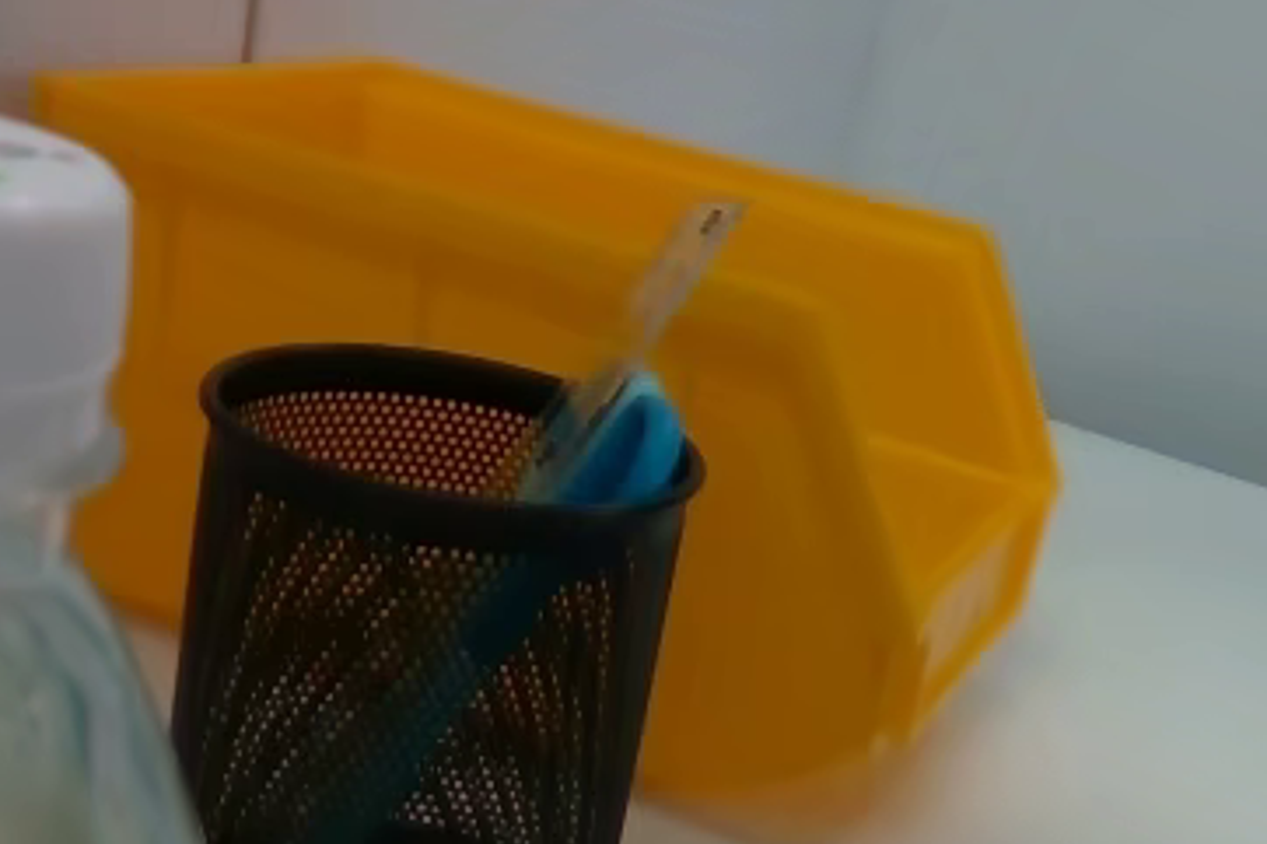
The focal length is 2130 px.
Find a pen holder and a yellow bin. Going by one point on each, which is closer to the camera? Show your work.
Pen holder: at (365, 569), depth ≈ 32.1 cm
Yellow bin: at (320, 201), depth ≈ 45.2 cm
Comparison: 32.1 < 45.2
Answer: pen holder
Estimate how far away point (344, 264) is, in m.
0.456
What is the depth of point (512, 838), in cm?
34.6
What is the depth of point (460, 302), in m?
0.451
